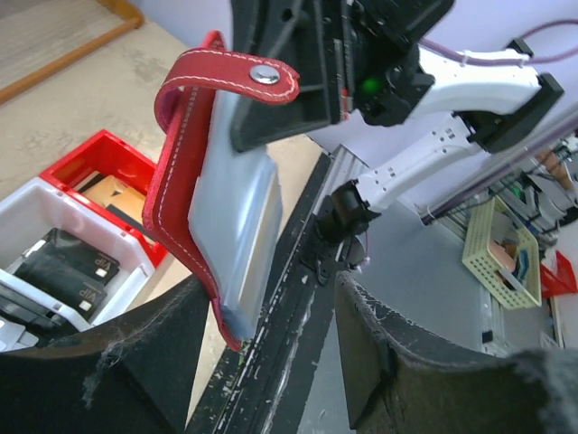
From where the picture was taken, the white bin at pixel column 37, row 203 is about 17 in away.
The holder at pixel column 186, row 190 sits 5 in from the camera.
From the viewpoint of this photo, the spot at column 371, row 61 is 12 in away.
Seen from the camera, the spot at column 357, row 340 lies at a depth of 4 in.
